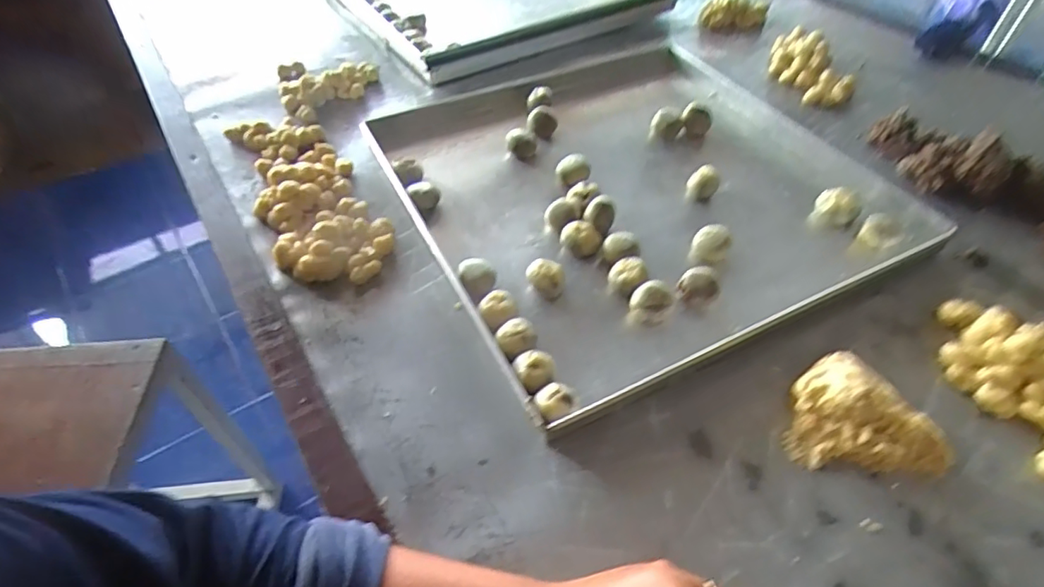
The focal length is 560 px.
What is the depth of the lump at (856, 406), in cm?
46.9
